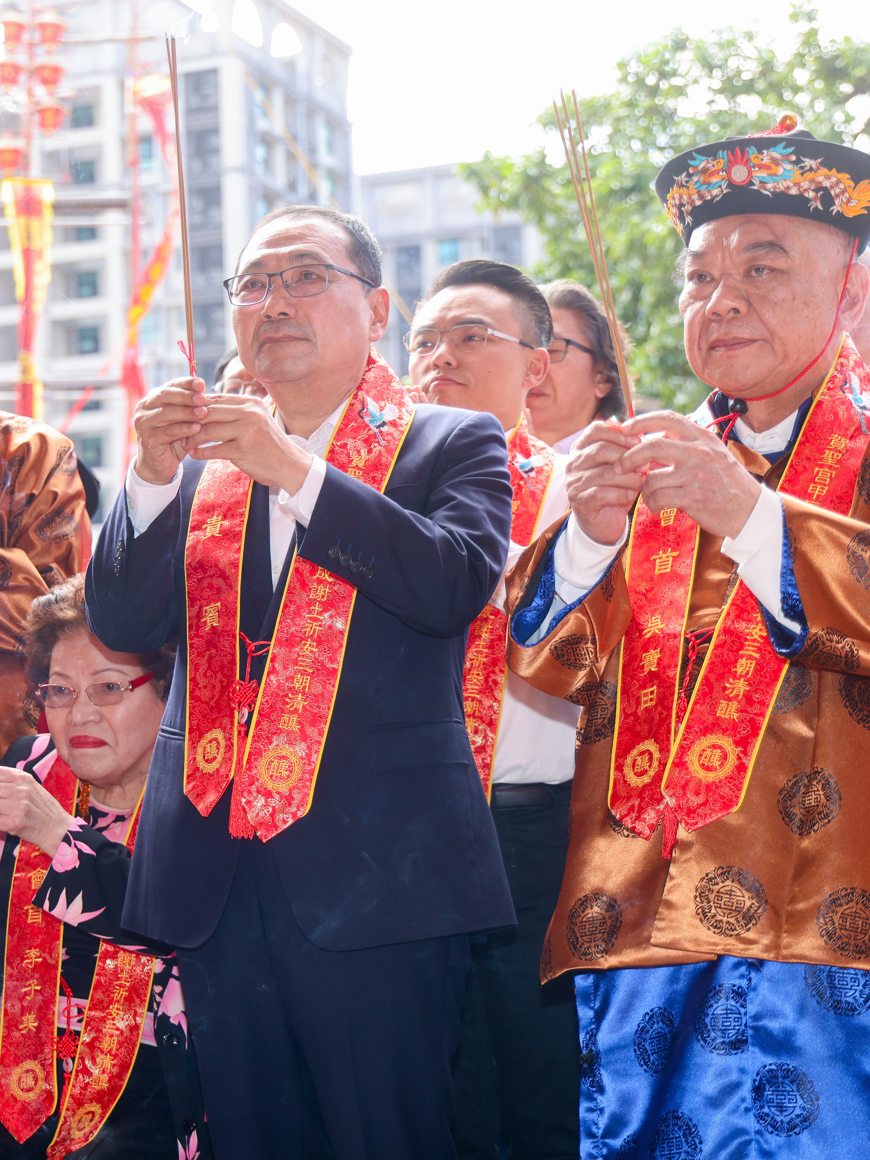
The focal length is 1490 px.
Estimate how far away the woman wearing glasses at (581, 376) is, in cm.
333.2
